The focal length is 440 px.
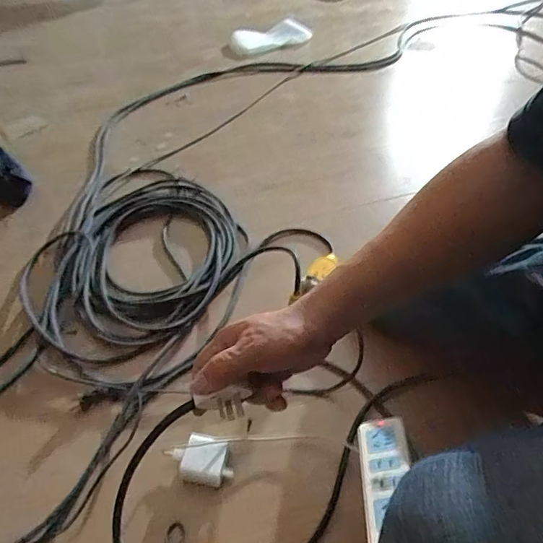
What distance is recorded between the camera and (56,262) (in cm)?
89.9

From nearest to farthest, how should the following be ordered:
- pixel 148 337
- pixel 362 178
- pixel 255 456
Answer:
pixel 255 456, pixel 148 337, pixel 362 178

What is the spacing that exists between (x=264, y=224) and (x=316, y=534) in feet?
2.030

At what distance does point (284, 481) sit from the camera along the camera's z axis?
604mm

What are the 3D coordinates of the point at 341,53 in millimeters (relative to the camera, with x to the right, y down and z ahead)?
(263, -824, 1647)

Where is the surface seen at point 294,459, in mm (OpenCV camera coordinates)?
(32, 266, 618)

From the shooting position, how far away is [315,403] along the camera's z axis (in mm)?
684

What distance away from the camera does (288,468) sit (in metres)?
0.612

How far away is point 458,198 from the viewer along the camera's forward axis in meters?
0.383

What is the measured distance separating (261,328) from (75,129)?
1.325m

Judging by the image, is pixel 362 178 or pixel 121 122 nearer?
pixel 362 178

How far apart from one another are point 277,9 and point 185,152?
1.249m

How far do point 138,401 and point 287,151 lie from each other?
2.542ft

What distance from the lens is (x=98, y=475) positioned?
59.9 centimetres

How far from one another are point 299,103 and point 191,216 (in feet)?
2.078

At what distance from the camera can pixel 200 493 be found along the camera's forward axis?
590 millimetres

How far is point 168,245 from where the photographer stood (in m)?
0.943

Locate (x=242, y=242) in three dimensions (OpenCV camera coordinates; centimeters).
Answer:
(-6.5, -6.4, 97.7)

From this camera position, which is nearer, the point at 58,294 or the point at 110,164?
the point at 58,294

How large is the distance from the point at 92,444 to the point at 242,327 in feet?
1.377

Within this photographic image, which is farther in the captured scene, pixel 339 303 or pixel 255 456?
pixel 255 456

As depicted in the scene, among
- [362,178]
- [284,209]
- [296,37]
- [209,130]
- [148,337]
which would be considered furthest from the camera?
[296,37]

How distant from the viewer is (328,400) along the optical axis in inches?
26.87
